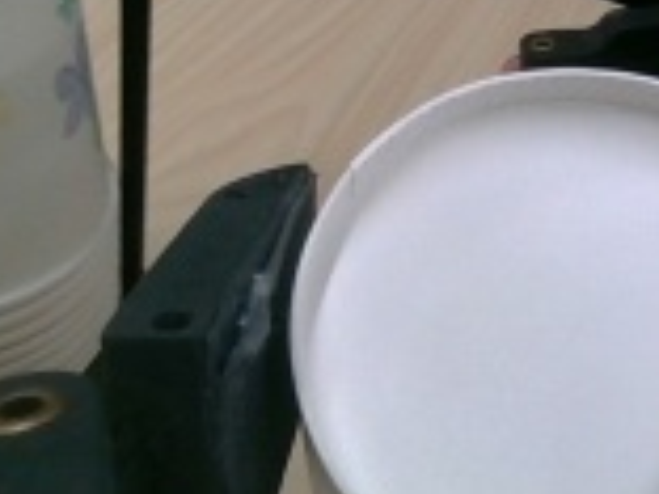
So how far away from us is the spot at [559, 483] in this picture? 3.0 inches
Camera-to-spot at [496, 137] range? 3.4 inches
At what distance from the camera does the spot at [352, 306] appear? 3.3 inches
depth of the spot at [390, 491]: 3.0 inches
